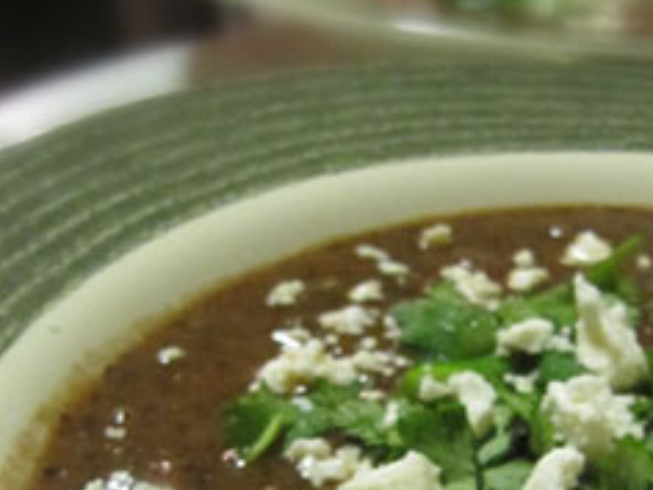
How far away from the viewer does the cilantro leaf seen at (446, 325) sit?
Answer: 353 millimetres.
